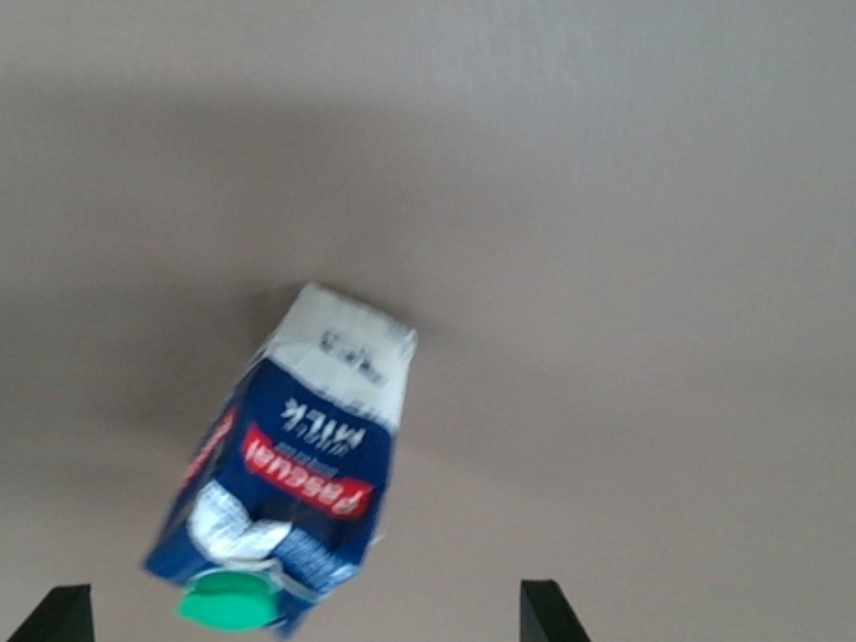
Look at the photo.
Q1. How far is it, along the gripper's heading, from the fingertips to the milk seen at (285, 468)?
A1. 12.0 cm

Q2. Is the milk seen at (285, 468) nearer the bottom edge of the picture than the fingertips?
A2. no

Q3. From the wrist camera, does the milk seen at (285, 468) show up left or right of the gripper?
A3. left

